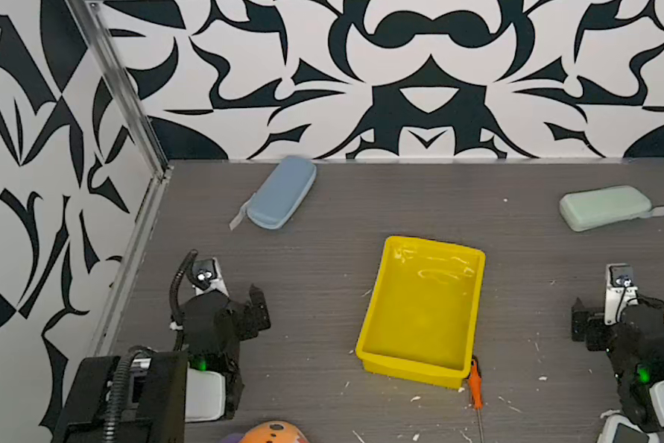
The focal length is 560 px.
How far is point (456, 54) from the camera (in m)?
1.080
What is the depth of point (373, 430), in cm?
87.0
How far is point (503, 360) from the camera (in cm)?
94.9
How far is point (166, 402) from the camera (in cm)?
48.9
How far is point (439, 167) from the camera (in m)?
1.255
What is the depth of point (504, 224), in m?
1.150
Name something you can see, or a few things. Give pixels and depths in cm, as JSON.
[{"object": "blue zipper case", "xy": [275, 200], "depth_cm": 113.9}, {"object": "yellow plastic bin", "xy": [420, 326], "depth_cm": 97.9}]
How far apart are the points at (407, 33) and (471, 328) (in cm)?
54.8
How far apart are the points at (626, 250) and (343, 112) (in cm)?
63.5
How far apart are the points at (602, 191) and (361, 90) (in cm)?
53.2
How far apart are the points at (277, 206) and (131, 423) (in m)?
0.682
